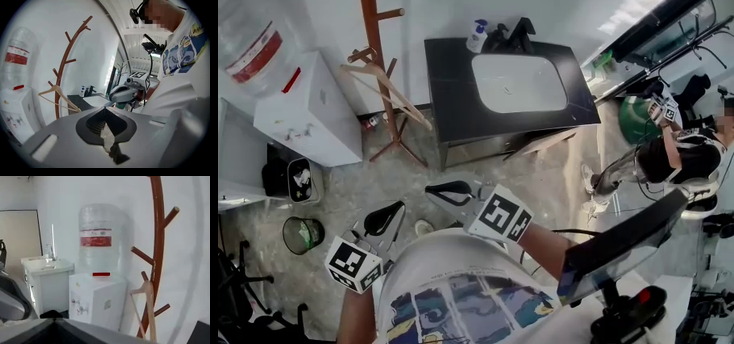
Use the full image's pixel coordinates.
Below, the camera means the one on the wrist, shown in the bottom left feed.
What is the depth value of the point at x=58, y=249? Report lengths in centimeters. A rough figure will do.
158 centimeters
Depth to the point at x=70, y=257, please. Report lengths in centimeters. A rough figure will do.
138 centimeters
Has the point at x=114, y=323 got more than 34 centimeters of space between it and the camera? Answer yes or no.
Yes
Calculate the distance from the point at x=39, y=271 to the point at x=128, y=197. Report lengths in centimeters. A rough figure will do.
100 centimeters
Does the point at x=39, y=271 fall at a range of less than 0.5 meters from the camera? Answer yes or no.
No
